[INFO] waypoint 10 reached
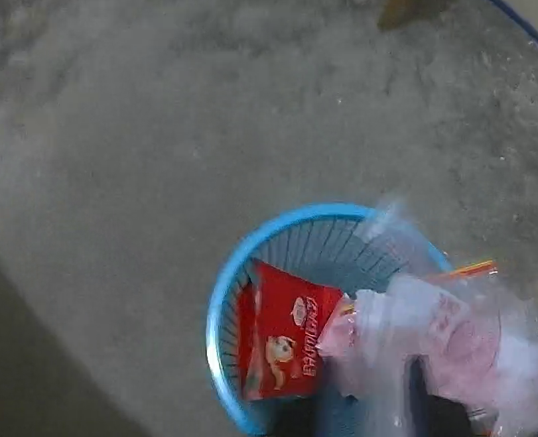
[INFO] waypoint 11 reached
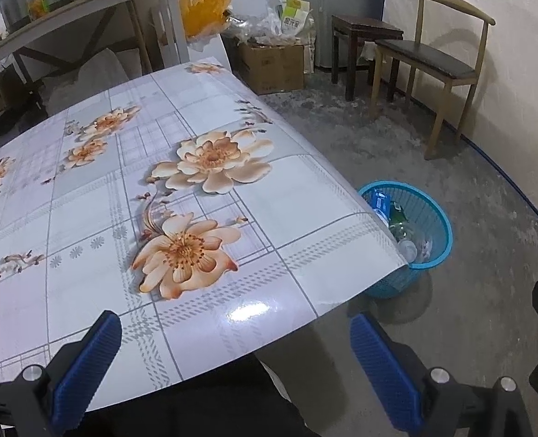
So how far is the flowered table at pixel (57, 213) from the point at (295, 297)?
281 millimeters
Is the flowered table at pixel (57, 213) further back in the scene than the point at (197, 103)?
No
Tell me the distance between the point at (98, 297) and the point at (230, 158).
197 millimeters
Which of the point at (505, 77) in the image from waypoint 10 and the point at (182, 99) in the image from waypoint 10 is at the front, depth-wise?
The point at (182, 99) in the image from waypoint 10
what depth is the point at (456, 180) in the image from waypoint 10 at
690 millimeters
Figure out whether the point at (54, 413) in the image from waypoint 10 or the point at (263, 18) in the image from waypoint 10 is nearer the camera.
The point at (54, 413) in the image from waypoint 10
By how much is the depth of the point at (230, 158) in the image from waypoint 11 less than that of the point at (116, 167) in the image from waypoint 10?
335 millimeters
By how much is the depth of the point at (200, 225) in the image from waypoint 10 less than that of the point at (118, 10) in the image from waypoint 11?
589 millimeters
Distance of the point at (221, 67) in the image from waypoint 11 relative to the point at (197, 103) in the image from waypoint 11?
203 millimeters
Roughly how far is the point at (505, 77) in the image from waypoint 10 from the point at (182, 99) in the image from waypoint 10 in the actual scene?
715 millimeters
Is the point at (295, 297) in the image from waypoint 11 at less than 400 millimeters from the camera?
Yes
